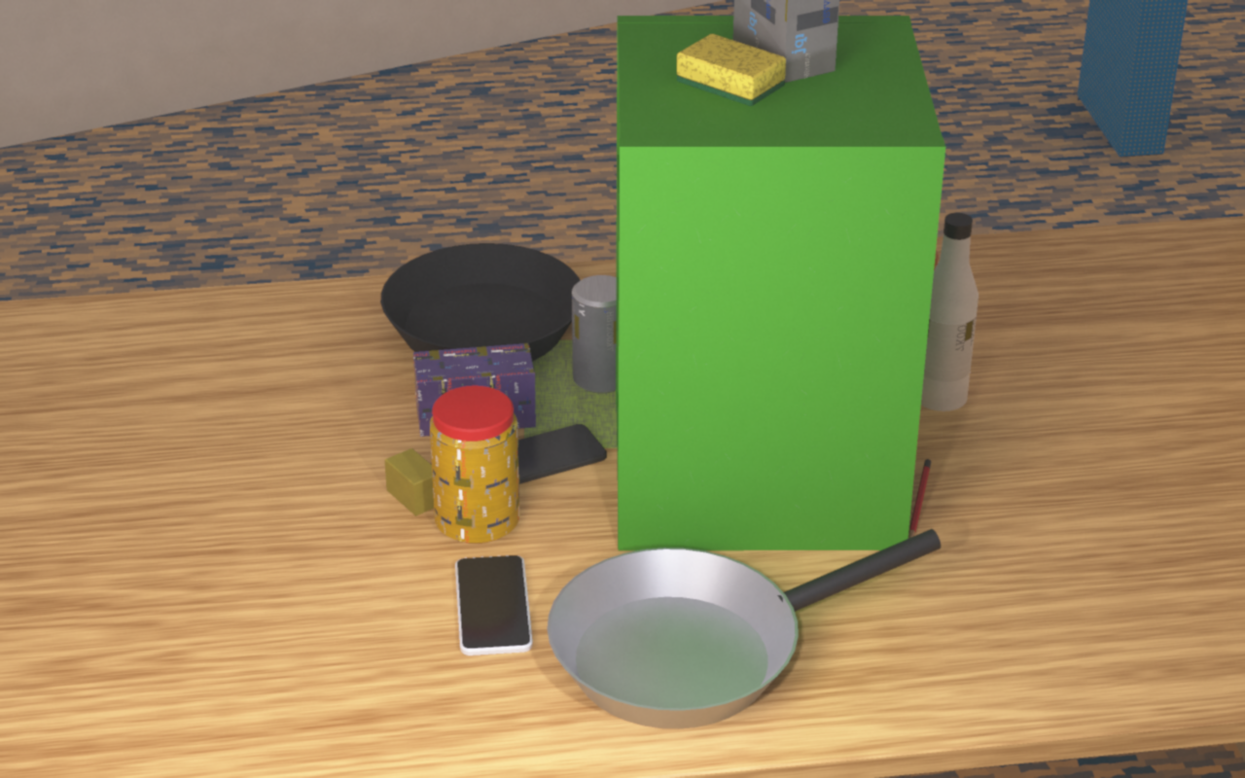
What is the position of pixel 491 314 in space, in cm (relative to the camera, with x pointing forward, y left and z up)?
(267.1, 15.6, 8.9)

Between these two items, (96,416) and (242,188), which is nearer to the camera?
(96,416)

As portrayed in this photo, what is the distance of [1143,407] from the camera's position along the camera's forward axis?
2523 millimetres

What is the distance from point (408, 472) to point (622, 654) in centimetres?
33.5

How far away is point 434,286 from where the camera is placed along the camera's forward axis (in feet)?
8.892

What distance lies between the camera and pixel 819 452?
2.234 meters

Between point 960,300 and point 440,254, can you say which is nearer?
point 960,300

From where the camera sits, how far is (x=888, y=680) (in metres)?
2.139

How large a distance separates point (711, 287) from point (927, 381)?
466 mm

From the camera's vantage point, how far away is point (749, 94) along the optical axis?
2.102 meters

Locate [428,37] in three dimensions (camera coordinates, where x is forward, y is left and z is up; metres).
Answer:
(4.808, 0.418, 0.757)

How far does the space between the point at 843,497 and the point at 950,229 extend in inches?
13.37

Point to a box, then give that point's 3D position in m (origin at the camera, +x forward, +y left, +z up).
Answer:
(476, 371), at (2.446, 0.160, 0.020)

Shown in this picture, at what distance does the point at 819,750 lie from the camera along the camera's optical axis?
205.9 cm

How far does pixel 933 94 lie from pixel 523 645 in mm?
2793

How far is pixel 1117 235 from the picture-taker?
2.843 meters

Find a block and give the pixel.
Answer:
(410, 480)

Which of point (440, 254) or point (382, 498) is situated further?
point (440, 254)

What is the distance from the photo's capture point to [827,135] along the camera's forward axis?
206.0cm
